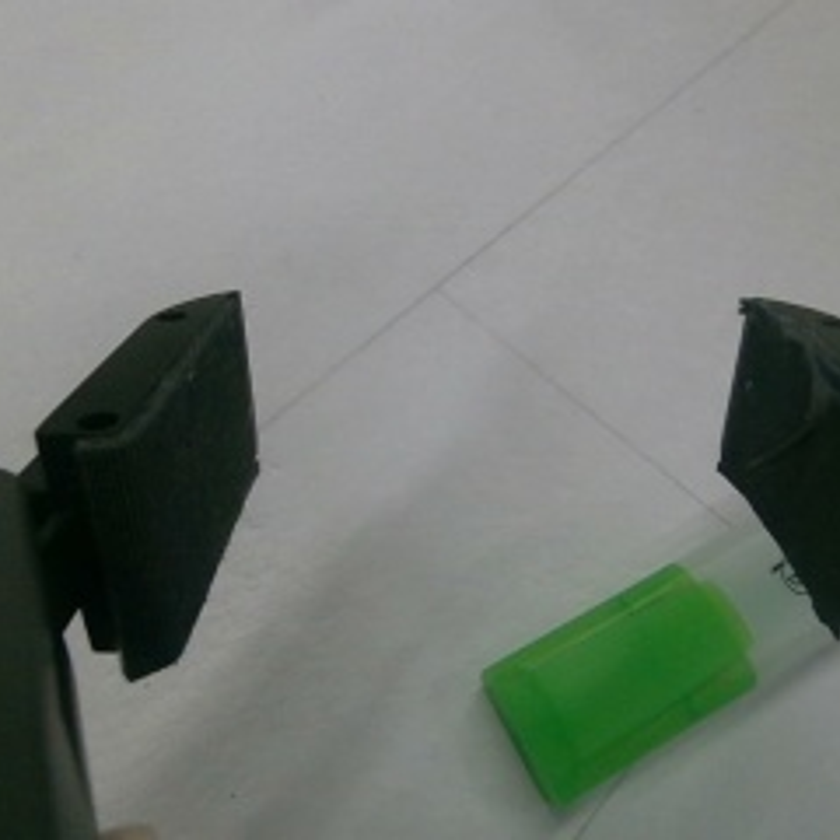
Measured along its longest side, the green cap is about 4.4 cm.
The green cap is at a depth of 12.6 cm.
